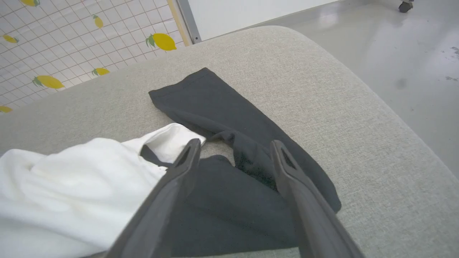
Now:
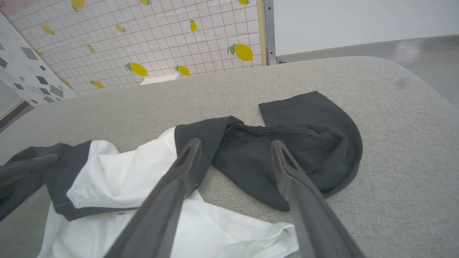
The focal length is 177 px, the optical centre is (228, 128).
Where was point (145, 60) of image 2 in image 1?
[54, 70]
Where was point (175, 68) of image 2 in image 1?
[93, 71]
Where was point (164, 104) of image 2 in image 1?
[56, 115]
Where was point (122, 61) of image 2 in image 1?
[27, 77]
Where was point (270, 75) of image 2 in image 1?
[171, 59]
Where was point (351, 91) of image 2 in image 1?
[242, 61]
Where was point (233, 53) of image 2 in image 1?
[153, 44]
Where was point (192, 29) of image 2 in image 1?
[98, 25]
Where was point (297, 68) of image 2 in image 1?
[197, 48]
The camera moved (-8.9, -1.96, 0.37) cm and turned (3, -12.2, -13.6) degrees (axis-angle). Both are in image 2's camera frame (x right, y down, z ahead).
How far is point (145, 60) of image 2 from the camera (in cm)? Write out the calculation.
In image 1: (54, 70)
Lens distortion: too large to triangulate
Depth by eye ≈ 89.8 cm
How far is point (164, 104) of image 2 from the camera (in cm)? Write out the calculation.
In image 1: (56, 115)
Lens distortion: too large to triangulate
Depth by eye ≈ 34.5 cm
